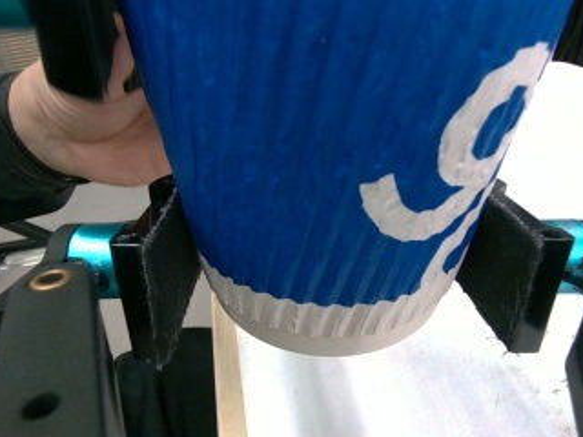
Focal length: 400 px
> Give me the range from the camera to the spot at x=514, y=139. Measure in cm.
Roughly 41.7 centimetres from the viewpoint.
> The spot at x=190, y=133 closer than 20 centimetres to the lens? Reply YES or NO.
YES
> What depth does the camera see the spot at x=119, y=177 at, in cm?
Roughly 19.0 centimetres.
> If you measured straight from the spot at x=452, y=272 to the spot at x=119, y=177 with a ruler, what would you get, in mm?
Best guess: 160 millimetres.
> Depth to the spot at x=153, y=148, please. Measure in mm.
About 176 millimetres.
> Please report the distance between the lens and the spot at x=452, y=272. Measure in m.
0.085 metres from the camera.
